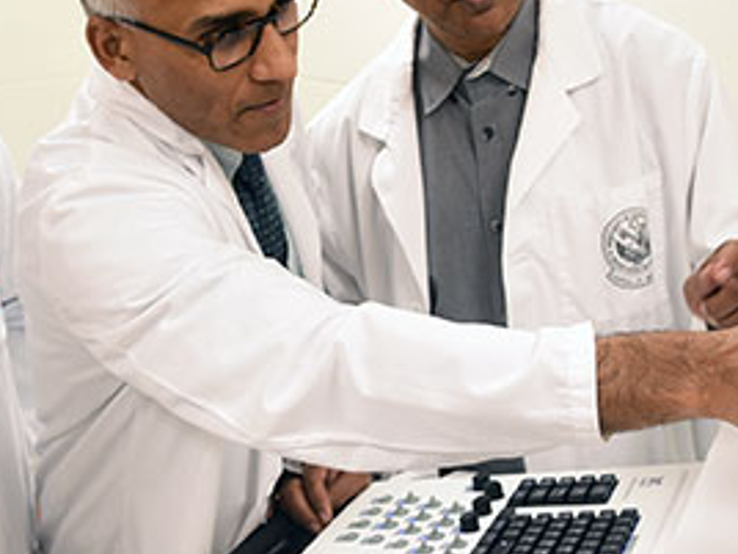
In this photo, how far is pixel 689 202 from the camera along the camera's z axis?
179cm

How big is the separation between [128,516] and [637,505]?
0.55 m

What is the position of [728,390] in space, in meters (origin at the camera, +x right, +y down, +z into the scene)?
(0.29, 0.09, 1.10)

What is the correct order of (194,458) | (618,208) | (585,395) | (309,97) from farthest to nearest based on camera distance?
(309,97)
(618,208)
(194,458)
(585,395)

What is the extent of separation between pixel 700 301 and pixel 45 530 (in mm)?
820

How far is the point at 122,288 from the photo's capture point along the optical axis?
1.31m

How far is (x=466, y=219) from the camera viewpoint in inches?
72.7

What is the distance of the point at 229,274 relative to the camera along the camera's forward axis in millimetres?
1274

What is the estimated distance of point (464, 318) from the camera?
6.05ft

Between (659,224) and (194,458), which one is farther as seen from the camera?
(659,224)

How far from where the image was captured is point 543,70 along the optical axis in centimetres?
181

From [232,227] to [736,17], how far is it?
115cm

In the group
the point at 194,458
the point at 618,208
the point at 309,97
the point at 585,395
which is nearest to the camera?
the point at 585,395

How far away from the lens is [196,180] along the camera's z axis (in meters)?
1.45

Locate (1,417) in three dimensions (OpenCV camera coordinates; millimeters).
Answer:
(-469, 180, 1714)

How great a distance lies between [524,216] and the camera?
5.85ft

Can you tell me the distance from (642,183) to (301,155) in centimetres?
45

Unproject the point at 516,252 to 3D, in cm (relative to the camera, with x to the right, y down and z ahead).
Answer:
(20, -3, 178)

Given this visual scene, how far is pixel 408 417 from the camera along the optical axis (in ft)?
3.94

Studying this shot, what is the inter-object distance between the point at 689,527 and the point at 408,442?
0.26 meters

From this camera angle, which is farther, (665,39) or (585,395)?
(665,39)

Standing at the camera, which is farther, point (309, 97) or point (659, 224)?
point (309, 97)

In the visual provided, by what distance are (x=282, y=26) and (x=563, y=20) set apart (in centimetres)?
58
